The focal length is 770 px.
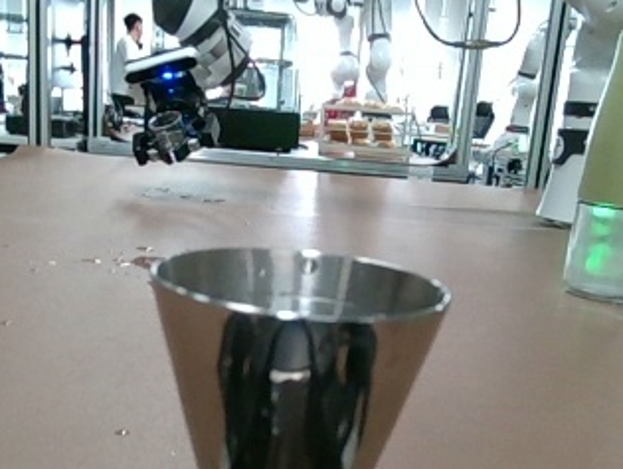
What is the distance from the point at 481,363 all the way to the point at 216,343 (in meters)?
0.386

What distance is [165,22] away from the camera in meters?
1.112

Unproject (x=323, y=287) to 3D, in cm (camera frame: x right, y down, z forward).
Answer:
(0.2, 0.9, 13.1)

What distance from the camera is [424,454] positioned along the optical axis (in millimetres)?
333

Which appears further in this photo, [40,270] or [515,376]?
[40,270]

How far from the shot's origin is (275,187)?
55.83 inches

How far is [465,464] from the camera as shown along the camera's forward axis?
327 mm

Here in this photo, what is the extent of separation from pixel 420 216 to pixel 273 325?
107.7 cm

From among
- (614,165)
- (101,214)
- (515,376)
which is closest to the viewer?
(515,376)

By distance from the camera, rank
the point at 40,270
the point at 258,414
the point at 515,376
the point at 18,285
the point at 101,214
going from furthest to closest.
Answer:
the point at 101,214
the point at 40,270
the point at 18,285
the point at 515,376
the point at 258,414

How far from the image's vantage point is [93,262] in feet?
2.180

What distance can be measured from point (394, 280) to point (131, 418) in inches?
9.87

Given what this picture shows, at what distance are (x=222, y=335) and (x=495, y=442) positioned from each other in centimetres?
27.5

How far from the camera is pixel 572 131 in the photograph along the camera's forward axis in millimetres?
1175

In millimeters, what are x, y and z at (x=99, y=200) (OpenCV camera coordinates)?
(-285, -43, 1051)

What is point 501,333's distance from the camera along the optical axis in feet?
1.789

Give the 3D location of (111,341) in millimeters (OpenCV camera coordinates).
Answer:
(-119, 64, 456)

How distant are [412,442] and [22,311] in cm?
28.6

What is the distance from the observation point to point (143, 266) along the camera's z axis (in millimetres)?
673

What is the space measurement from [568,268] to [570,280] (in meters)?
0.012

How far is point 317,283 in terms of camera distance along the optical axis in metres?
0.132

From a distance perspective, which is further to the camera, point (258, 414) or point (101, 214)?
point (101, 214)
